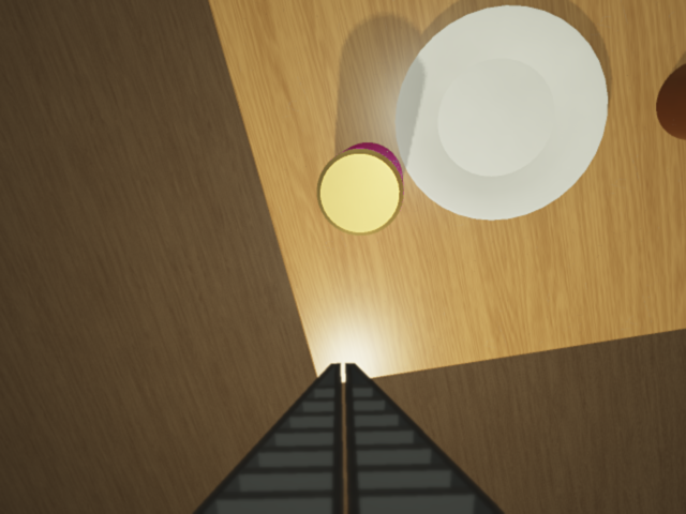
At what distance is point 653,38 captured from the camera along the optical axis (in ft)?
1.419

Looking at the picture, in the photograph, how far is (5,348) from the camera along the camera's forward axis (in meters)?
1.546

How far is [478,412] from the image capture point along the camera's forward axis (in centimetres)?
141.8

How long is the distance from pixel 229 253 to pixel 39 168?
1.966 ft

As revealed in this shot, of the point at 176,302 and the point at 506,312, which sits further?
the point at 176,302

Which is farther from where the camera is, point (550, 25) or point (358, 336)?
point (358, 336)

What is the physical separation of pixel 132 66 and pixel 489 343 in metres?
1.176

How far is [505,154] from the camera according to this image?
1.548 feet

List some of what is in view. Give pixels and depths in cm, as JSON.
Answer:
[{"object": "plate", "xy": [501, 112], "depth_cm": 46.1}, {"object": "can", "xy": [361, 190], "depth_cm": 39.2}]

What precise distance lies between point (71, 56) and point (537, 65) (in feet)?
4.149

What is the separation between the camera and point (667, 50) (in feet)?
1.424

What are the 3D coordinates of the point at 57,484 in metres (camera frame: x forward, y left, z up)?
(1.691, 1.029, -0.820)

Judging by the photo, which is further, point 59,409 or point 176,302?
point 59,409

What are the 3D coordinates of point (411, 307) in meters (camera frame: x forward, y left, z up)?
(0.534, -0.077, -0.058)

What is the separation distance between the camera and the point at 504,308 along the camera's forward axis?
52.2 cm

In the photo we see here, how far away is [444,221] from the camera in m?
0.502

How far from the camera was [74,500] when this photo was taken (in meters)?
1.704

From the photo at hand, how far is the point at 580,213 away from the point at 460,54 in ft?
0.666
